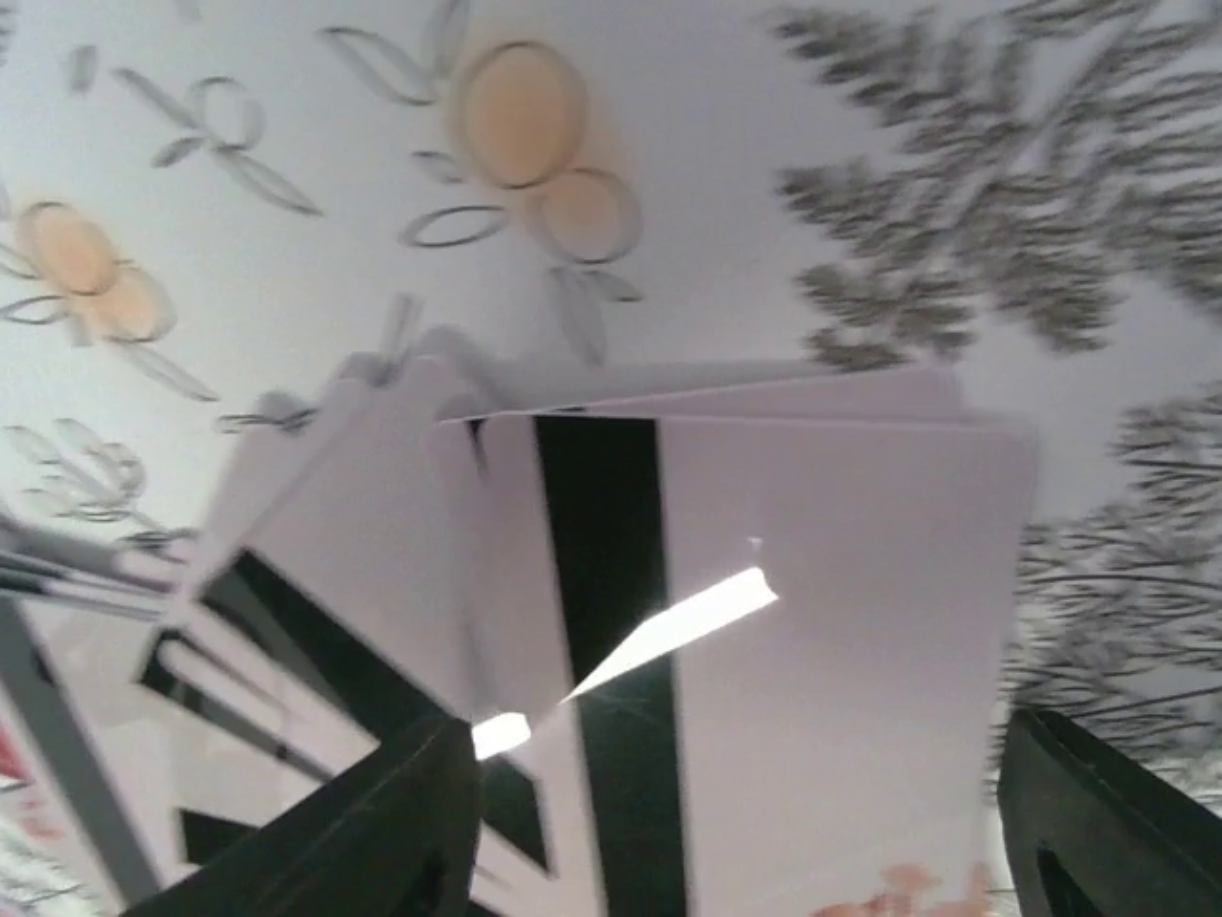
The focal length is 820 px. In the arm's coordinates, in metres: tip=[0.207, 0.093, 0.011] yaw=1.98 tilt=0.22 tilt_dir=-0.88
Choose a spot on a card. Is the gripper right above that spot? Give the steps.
Card: pixel (827, 698)
Going straight down, the gripper lands at: (762, 712)
Gap right in the image ≈ 0.008 m
Gap up in the image ≈ 0.004 m
Image right, in the arm's axes = (cos(yaw), sin(yaw)) = (cos(1.98), sin(1.98)) = (-0.398, 0.917)
Image up, in the arm's axes = (-sin(yaw), cos(yaw)) = (-0.917, -0.398)
Move = gap right × image right + gap up × image up = 0.008 × (-0.398, 0.917) + 0.004 × (-0.917, -0.398) = (-0.007, 0.006) m
Goal = tip + move = (0.207, 0.093) + (-0.007, 0.006) = (0.200, 0.099) m
Distance to move = √((-0.007)² + 0.006²) = 0.009 m
Lined up (within 0.02 m)? 0.009 < 0.02, so yes
